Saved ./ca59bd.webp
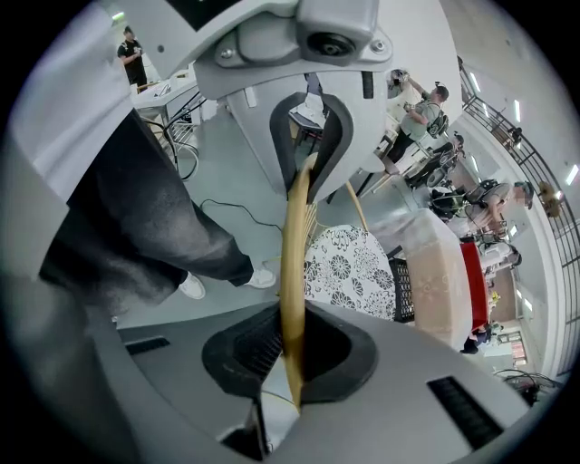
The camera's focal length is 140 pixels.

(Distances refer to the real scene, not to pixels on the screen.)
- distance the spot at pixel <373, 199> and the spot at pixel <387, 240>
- Roughly 42.3 inches in a straight line.
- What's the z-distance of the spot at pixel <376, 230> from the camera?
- Around 26.8 inches.
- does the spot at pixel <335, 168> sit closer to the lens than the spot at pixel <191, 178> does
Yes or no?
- yes
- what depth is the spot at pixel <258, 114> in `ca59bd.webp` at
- Estimated at 2.8 inches.
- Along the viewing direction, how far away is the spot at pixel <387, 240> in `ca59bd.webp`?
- Approximately 25.0 inches.
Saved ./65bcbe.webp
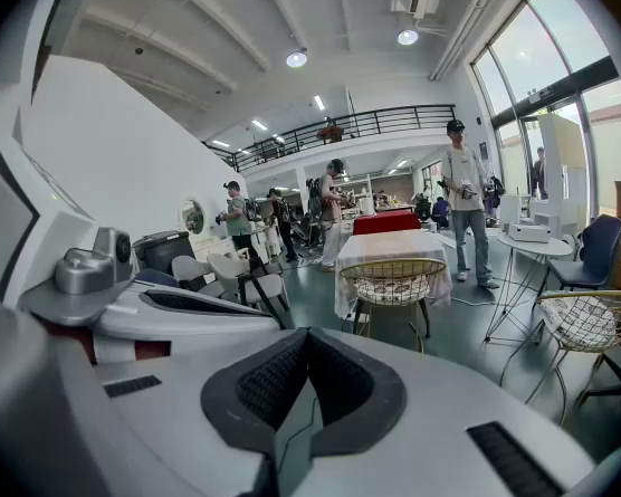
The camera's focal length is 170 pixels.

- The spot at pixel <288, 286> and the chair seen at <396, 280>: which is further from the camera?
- It would be the spot at pixel <288, 286>.
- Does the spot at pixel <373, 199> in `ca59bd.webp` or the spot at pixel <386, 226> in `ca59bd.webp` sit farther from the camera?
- The spot at pixel <373, 199> in `ca59bd.webp` is further.
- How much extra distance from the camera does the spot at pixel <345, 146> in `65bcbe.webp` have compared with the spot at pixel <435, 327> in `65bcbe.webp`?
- 125.0 inches.
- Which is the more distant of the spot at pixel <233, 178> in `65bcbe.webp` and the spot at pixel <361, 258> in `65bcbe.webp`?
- The spot at pixel <233, 178> in `65bcbe.webp` sits farther back.
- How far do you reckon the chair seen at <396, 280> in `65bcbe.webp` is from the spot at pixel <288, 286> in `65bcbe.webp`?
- That's roughly 62.1 inches.
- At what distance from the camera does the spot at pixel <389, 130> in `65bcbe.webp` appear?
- Estimated at 157.7 inches.
